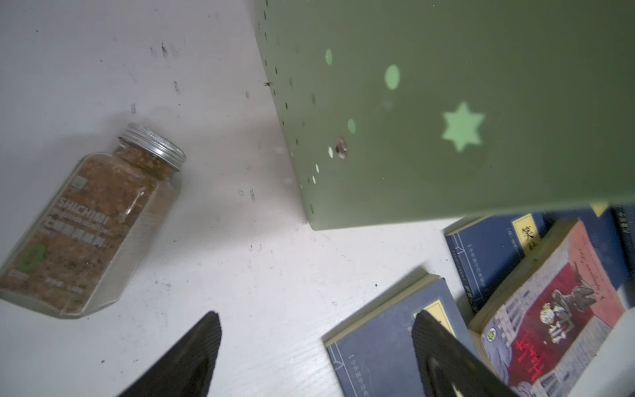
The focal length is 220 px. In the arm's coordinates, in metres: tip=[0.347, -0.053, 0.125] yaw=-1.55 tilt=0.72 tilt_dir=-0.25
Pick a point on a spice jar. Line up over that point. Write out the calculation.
Spice jar: at (69, 266)
Where the gripper would land: (284, 283)
Offset right in the image: about -0.130 m
Offset up in the image: about 0.020 m
Image right, in the arm's axes = (cos(yaw), sin(yaw)) = (cos(-1.55), sin(-1.55)) = (0.021, -1.000)
Image up, in the arm's axes = (-sin(yaw), cos(yaw)) = (1.000, 0.021)
Move = offset right * image right + offset up * image up = -0.130 * (0.021, -1.000) + 0.020 * (1.000, 0.021) = (0.017, 0.130) m
New position = tip + move = (0.347, -0.053) + (0.017, 0.130) = (0.364, 0.077) m
Distance to move = sqrt(0.017^2 + 0.130^2) = 0.131 m
Lined up to begin with (within 0.02 m)? 0.131 >= 0.02, so no
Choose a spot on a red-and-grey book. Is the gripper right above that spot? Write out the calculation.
Red-and-grey book: at (543, 324)
Where the gripper would land: (284, 283)
Offset right in the image: about 0.283 m
Offset up in the image: about -0.050 m
Image right, in the arm's axes = (cos(yaw), sin(yaw)) = (cos(-1.55), sin(-1.55)) = (0.021, -1.000)
Image up, in the arm's axes = (-sin(yaw), cos(yaw)) = (1.000, 0.021)
Move = offset right * image right + offset up * image up = 0.283 * (0.021, -1.000) + (-0.050) * (1.000, 0.021) = (-0.044, -0.284) m
New position = tip + move = (0.347, -0.053) + (-0.044, -0.284) = (0.303, -0.337) m
Distance to move = sqrt((-0.044)^2 + (-0.284)^2) = 0.287 m
Lined up (within 0.02 m)? 0.287 >= 0.02, so no
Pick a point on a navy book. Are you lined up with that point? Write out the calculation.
Navy book: at (490, 243)
Where the gripper would land: (284, 283)
Offset right in the image: about 0.233 m
Offset up in the image: about 0.032 m
Image right, in the arm's axes = (cos(yaw), sin(yaw)) = (cos(-1.55), sin(-1.55)) = (0.021, -1.000)
Image up, in the arm's axes = (-sin(yaw), cos(yaw)) = (1.000, 0.021)
Move = offset right * image right + offset up * image up = 0.233 * (0.021, -1.000) + 0.032 * (1.000, 0.021) = (0.037, -0.232) m
New position = tip + move = (0.347, -0.053) + (0.037, -0.232) = (0.384, -0.285) m
Distance to move = sqrt(0.037^2 + (-0.232)^2) = 0.235 m
Lined up (within 0.02 m)? 0.235 >= 0.02, so no
